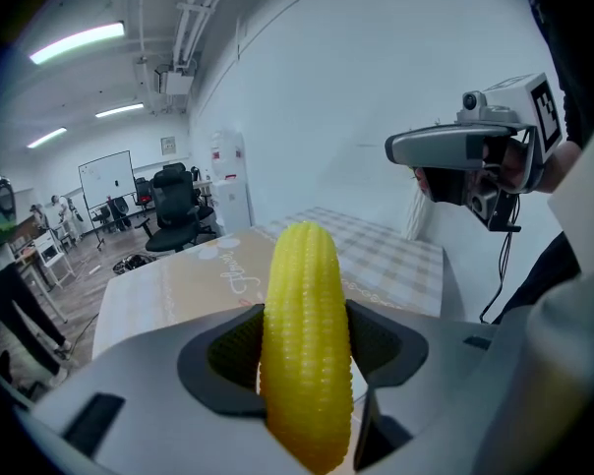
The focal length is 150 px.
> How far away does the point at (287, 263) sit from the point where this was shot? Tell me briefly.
Estimated at 3.6 inches.
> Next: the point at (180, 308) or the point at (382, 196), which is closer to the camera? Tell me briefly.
Looks like the point at (180, 308).
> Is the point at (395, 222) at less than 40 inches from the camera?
yes
